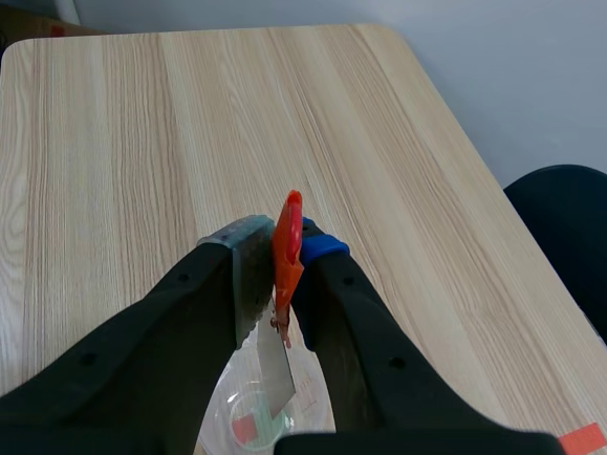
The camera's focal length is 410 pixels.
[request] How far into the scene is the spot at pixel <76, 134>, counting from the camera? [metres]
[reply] 0.490
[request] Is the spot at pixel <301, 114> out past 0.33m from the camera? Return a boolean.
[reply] True
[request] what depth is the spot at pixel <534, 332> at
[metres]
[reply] 0.433
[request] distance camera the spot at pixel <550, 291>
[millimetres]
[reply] 463
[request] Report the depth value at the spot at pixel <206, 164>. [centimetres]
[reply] 49.3
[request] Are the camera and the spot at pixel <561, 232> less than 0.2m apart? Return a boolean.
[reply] False
